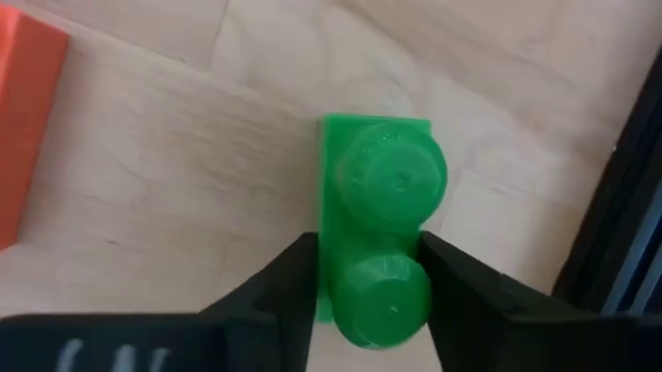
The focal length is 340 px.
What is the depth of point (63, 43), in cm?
9.0
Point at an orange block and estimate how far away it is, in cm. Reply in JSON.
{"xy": [25, 114], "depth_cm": 8.5}
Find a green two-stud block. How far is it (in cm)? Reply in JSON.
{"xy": [378, 223], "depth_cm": 8.2}
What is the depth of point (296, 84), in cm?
10.5
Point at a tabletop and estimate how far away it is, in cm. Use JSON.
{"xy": [155, 155], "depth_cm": 10.1}
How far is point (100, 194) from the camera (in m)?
0.100
